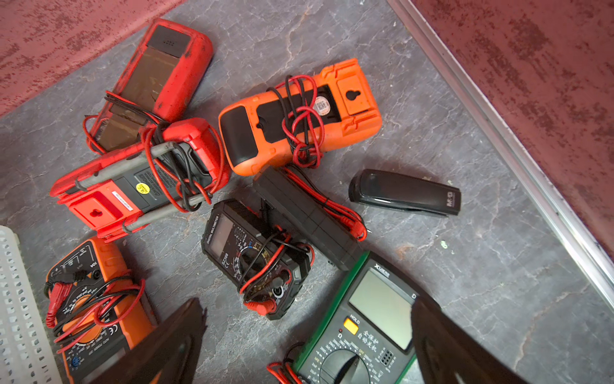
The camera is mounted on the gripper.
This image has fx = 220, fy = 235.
Q1. What distance is the face-down orange meter at (254,127) from the camera at? Roughly is fine. Answer in a sentence.
A1. The camera sees the face-down orange meter at (254,127) at a depth of 22 centimeters.

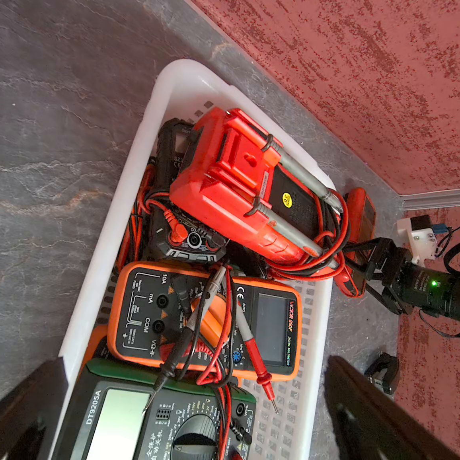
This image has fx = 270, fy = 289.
Q2. What distance is the green-backed multimeter from the camera at? Roughly is fine. Answer in a sentence.
A2. The camera sees the green-backed multimeter at a depth of 19 centimeters.

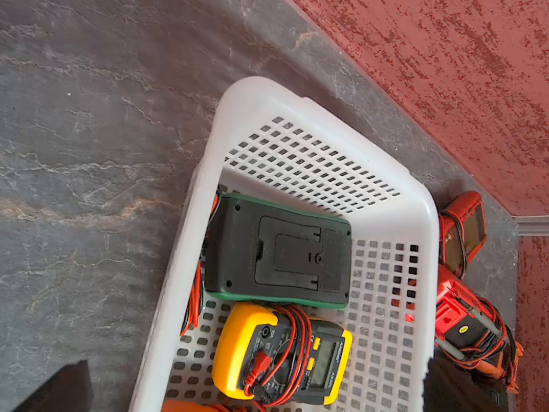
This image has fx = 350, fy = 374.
Q3. What distance is the white basket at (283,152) from the camera at? Roughly is fine. Answer in a sentence.
A3. The camera sees the white basket at a depth of 27 centimeters.

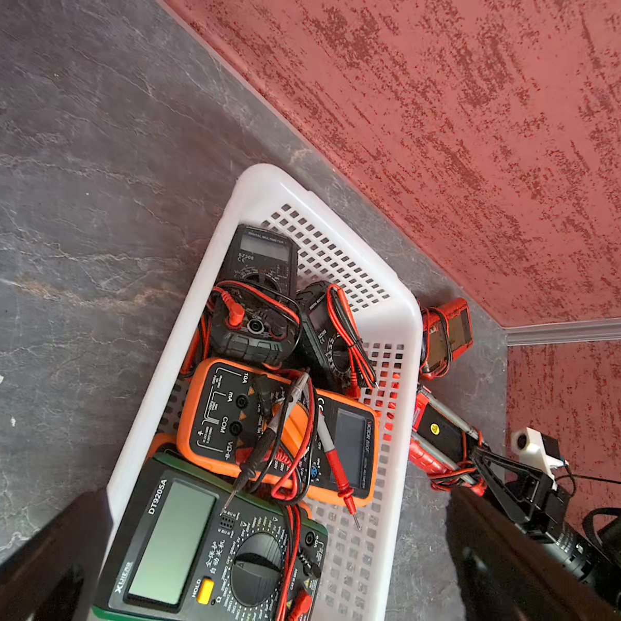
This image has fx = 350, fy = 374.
Q4. What distance is the green-backed multimeter from the camera at? Roughly is fine. Answer in a sentence.
A4. The camera sees the green-backed multimeter at a depth of 23 centimeters.

